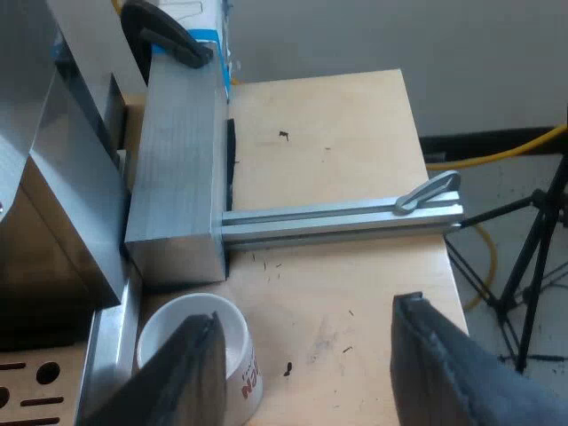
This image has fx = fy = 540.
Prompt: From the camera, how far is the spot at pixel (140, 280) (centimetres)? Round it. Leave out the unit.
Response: 52

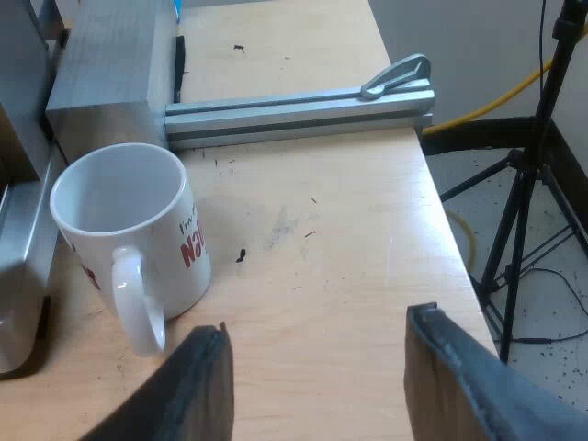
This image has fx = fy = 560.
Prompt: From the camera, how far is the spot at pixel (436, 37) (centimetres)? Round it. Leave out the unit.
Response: 133

